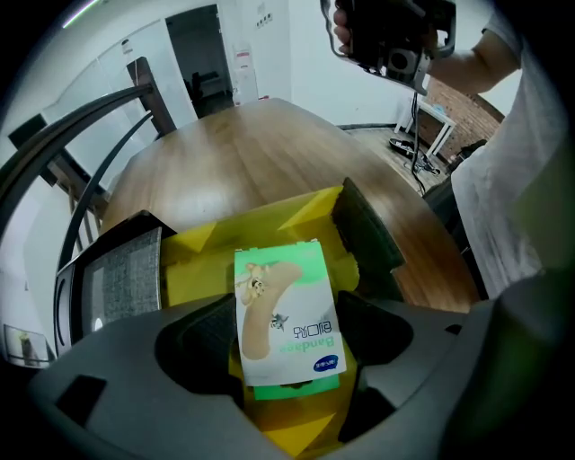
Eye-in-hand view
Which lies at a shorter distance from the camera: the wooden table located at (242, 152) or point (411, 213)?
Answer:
point (411, 213)
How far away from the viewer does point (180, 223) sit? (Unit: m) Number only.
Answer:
0.16
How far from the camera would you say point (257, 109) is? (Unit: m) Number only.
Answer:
0.35
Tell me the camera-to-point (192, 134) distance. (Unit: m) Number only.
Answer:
0.29
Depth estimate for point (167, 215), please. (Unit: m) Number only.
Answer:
0.17
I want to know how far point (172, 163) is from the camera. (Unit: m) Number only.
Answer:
0.23
